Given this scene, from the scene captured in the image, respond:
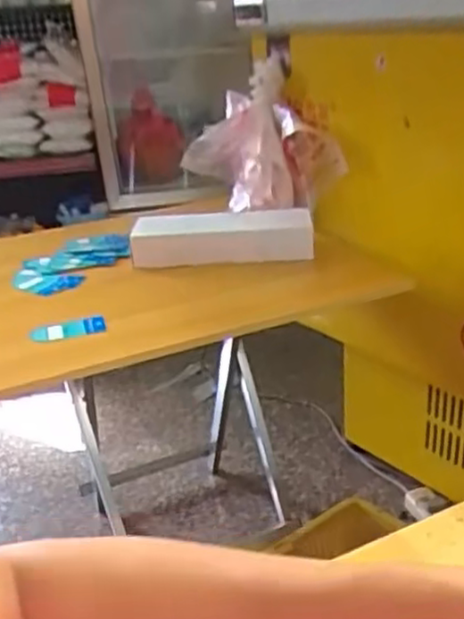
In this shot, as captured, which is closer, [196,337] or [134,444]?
[196,337]

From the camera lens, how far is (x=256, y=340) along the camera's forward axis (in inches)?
70.97

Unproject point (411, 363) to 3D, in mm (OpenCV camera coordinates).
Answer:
(332, 102, 1293)

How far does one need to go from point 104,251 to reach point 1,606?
908mm

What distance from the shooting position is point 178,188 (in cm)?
211.8

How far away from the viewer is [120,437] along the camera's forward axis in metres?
1.67

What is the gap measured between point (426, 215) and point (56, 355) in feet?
2.19

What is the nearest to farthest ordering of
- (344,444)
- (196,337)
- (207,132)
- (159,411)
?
(196,337)
(207,132)
(344,444)
(159,411)

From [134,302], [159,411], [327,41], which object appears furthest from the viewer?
[159,411]

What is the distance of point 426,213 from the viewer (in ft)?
3.96

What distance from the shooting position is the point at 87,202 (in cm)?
235.7

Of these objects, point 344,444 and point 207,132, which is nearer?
point 207,132

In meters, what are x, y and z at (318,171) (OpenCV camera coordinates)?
(0.150, -0.229, 1.272)

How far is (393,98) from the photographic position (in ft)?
3.60

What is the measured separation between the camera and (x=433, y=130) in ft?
3.58

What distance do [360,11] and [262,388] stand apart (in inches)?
40.11

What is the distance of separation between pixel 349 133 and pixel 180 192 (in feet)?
3.18

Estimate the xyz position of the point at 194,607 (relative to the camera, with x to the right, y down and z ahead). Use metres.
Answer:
(-0.016, 0.130, 0.294)

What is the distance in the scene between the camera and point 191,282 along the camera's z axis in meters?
1.06

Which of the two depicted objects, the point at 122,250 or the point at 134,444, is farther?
the point at 134,444

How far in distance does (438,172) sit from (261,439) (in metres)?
0.68

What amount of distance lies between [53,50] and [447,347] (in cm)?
162.3

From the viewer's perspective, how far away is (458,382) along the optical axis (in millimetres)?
1212
